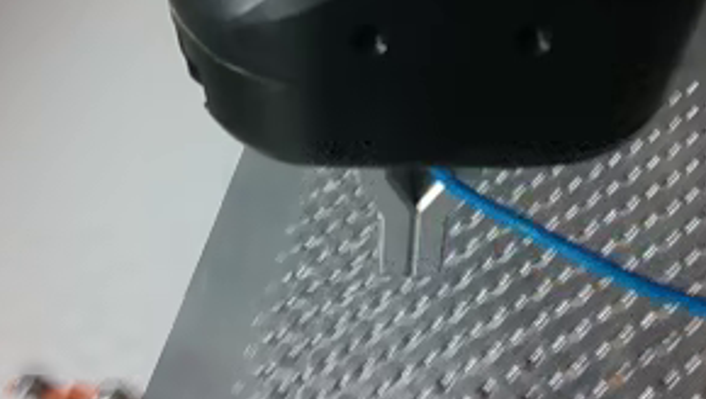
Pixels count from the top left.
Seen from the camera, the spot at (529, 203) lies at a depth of 0.411 meters.
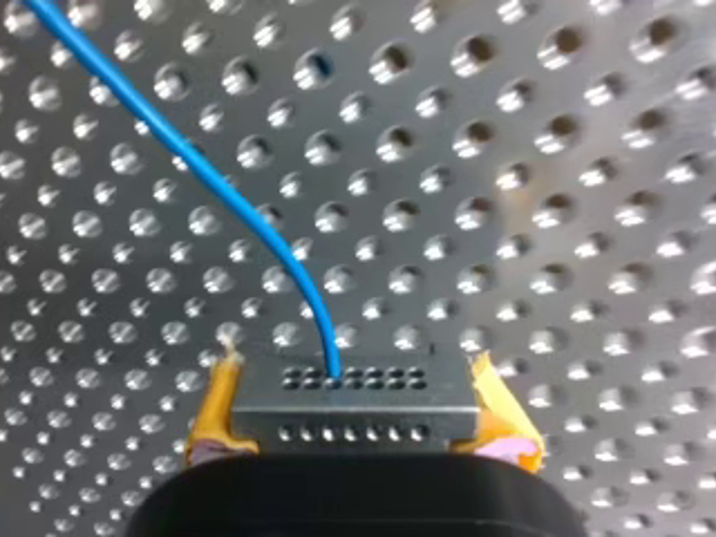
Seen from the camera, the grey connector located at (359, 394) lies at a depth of 0.123 meters.
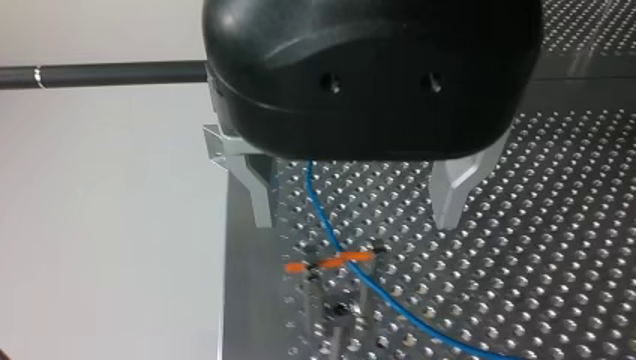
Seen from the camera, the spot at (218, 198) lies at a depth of 0.448 meters.
